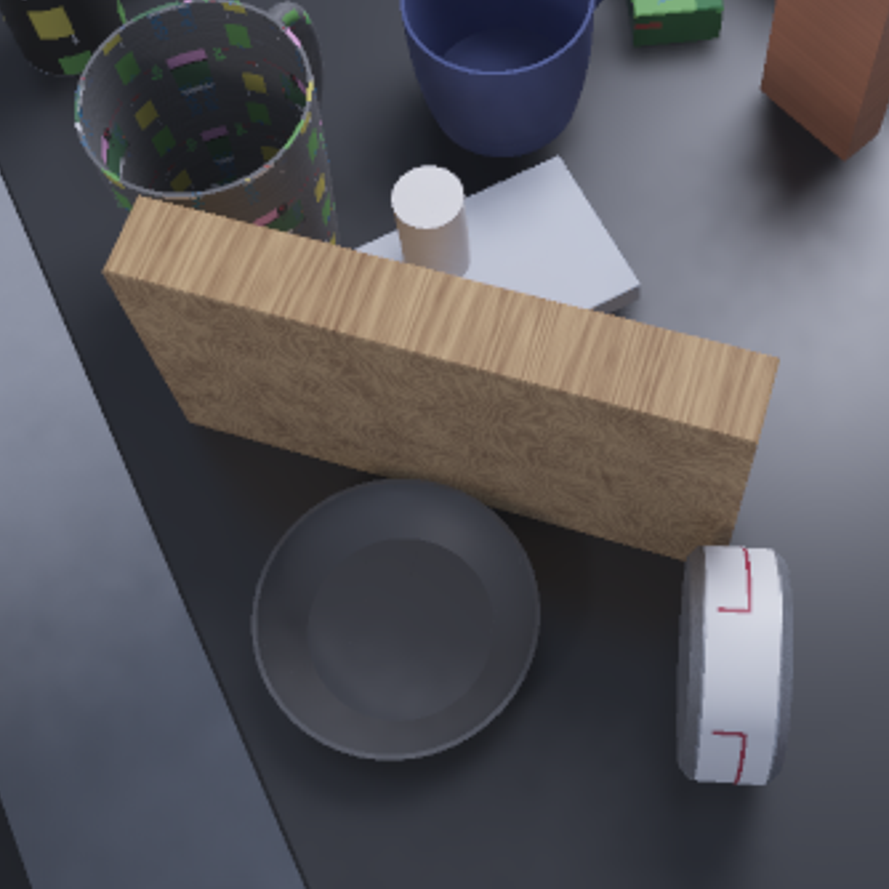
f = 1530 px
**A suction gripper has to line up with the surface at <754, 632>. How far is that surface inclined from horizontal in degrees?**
0

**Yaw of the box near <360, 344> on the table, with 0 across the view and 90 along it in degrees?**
18

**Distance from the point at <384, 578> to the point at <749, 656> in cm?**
16.8

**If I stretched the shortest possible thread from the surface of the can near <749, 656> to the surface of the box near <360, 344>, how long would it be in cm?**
0.6

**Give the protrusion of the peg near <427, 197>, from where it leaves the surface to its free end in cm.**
5.0

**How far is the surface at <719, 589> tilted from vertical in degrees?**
68

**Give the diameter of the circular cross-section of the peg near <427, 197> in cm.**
3.0

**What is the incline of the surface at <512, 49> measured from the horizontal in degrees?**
0

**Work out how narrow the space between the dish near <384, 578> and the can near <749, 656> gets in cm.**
5.4

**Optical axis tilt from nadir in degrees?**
23

